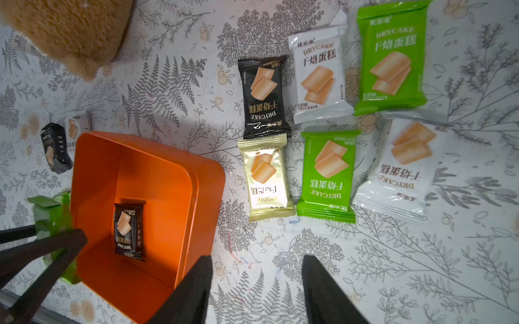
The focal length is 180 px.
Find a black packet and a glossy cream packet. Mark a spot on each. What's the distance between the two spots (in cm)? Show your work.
Black packet: pixel (265, 123), depth ≈ 19.0 cm
Glossy cream packet: pixel (262, 151), depth ≈ 18.7 cm
Offset in the image plane ≈ 2.8 cm
Depth offset = 19.0 - 18.7 = 0.3 cm
Distance = sqrt(offset in the image plane^2 + depth offset^2) = sqrt(2.8^2 + 0.3^2) = 2.8 cm
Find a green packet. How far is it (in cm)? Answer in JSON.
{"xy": [392, 24], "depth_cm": 15.0}
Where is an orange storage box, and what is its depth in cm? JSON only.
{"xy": [125, 166], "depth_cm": 27.9}
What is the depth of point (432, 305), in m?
0.16
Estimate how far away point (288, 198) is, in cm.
19.0
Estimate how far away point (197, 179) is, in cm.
17.6
